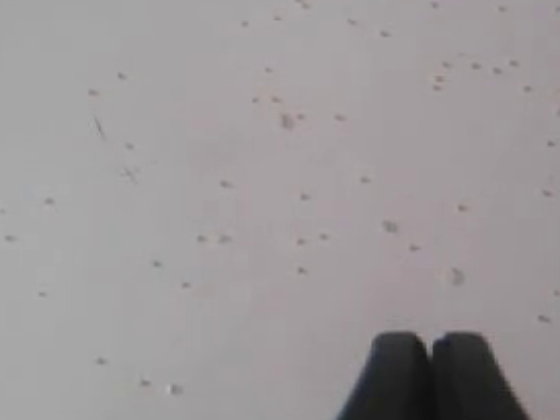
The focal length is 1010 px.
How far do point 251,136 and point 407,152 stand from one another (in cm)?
4.5

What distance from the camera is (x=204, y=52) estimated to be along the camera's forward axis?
0.293 meters

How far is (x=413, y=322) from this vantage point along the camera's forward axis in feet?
0.923

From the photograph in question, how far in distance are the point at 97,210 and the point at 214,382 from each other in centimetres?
5.8

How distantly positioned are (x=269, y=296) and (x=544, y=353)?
78 millimetres

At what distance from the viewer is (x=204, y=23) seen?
29.4 cm

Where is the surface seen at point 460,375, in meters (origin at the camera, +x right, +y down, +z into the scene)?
(0.018, 0.017, 0.103)

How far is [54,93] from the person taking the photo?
0.967 feet

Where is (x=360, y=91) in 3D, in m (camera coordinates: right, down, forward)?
(0.023, -0.034, 0.289)

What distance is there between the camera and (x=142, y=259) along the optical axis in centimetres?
28.8

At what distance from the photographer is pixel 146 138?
0.957ft

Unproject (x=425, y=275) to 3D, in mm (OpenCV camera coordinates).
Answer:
(41, 19, 282)

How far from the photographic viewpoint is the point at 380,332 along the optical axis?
282 millimetres

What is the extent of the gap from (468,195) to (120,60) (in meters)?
0.107

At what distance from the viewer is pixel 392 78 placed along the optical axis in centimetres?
28.8

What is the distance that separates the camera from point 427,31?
0.949 feet

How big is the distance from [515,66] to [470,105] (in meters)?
0.018
